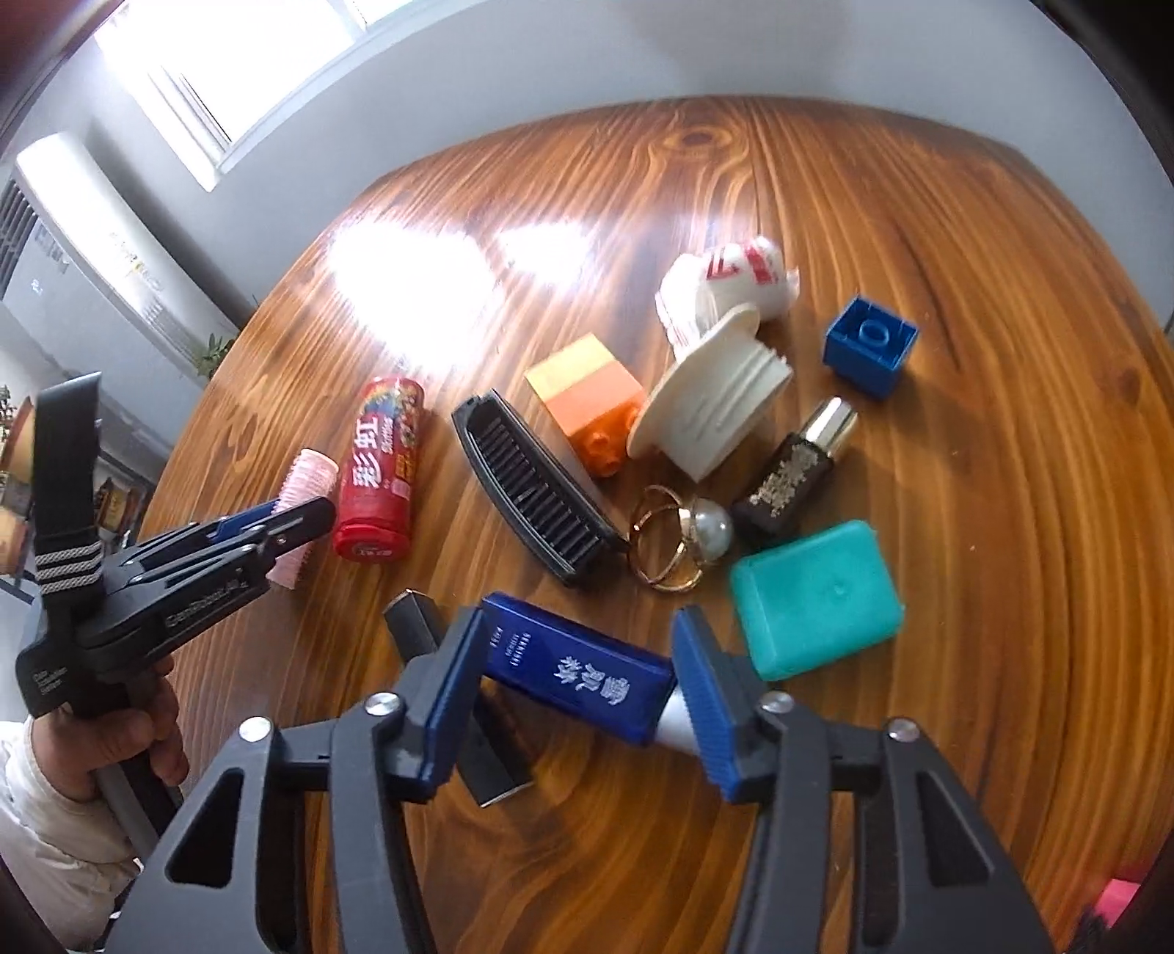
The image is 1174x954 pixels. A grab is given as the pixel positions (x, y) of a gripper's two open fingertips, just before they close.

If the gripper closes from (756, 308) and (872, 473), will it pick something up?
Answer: No

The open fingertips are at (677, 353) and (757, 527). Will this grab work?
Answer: Yes

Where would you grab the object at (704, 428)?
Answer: [[712, 321], [732, 544]]

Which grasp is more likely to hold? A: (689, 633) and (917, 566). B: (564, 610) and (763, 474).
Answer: A

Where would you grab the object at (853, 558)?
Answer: [[692, 647], [883, 509]]

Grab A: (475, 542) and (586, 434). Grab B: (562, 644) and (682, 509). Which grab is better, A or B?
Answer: A

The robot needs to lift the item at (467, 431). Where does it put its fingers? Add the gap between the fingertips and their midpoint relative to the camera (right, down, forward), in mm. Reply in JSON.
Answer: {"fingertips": [[478, 525], [578, 445]], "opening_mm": 51, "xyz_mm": [-20, -7, 179]}

